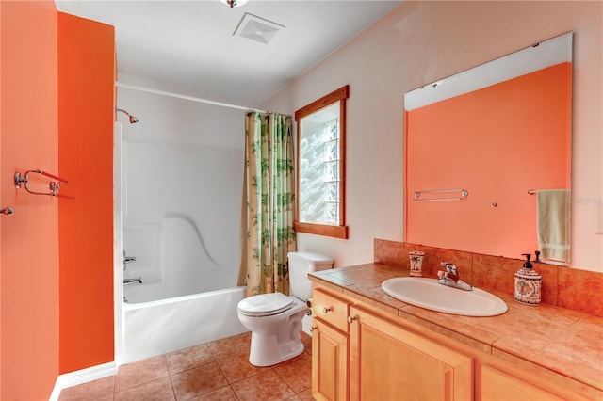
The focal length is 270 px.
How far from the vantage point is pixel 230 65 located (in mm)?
2527

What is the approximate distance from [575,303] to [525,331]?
379 mm

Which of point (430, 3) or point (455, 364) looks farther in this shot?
point (430, 3)

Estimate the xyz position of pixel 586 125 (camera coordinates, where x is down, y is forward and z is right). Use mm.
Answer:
(-282, 1030, 1073)

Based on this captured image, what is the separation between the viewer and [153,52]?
2.31 metres

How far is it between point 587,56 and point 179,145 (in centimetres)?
325

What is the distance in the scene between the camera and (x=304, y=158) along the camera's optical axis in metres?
2.71

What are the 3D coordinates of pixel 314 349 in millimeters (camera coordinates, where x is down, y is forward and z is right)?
(843, 1546, 72)

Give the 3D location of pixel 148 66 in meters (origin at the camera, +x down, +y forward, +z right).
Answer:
(-1.26, 2.57, -1.44)

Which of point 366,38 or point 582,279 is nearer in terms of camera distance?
point 582,279

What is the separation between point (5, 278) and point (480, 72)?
2.23 m

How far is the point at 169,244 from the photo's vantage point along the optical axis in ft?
10.1

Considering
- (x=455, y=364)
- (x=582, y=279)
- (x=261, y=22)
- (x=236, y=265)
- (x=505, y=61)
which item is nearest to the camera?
(x=455, y=364)

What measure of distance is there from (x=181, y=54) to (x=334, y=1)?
139cm

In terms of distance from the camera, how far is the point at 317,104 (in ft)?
7.97

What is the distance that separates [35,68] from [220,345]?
7.22ft

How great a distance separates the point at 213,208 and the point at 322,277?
226 cm

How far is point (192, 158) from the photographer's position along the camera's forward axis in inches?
127

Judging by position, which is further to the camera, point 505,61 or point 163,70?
point 163,70

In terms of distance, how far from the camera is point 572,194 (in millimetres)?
1061

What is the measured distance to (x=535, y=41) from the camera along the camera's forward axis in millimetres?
1164

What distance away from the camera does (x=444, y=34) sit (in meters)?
1.48

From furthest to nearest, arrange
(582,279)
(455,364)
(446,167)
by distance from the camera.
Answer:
(446,167), (582,279), (455,364)
